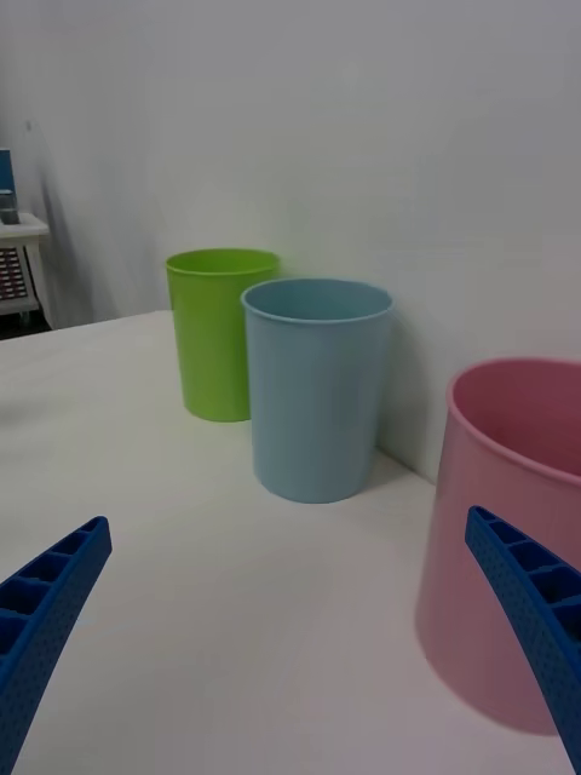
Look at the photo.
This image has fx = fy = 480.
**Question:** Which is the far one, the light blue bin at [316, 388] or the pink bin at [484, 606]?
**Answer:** The light blue bin.

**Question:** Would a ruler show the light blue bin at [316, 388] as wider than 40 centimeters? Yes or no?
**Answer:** No.

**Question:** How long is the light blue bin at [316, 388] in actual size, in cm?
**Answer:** 26.6 centimeters.

